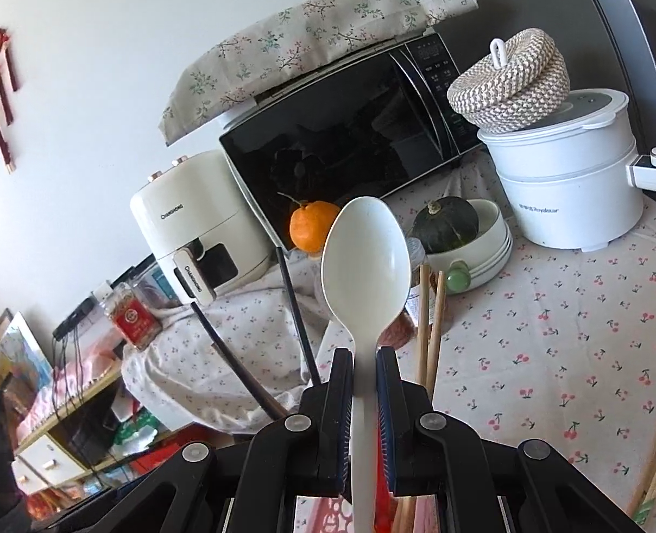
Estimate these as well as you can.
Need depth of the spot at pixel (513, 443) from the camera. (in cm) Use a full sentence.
Looking through the camera, the spot at pixel (513, 443) is about 22.2 cm away.

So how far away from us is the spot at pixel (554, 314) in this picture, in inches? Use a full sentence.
Measured from the camera, the spot at pixel (554, 314) is 12.1 in away.

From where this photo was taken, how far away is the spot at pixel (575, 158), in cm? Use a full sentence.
Looking through the camera, the spot at pixel (575, 158) is about 28.4 cm away.

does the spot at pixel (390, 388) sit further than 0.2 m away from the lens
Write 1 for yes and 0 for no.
0

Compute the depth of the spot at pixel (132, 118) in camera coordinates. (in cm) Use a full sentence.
Measured from the camera, the spot at pixel (132, 118) is 75.6 cm away.

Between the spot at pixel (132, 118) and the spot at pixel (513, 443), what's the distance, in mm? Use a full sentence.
The actual distance between the spot at pixel (132, 118) and the spot at pixel (513, 443) is close to 1050 mm.

